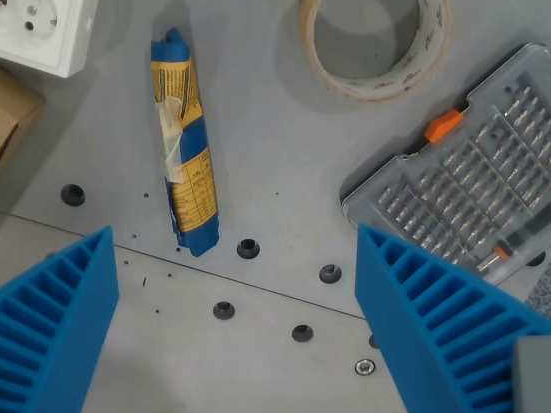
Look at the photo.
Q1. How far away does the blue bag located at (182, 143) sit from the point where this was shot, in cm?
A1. Looks like 40.6 cm.

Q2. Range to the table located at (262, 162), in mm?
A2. 446 mm, roughly.

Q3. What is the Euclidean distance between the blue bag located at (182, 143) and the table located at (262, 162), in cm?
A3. Somewhere around 6.9 cm.

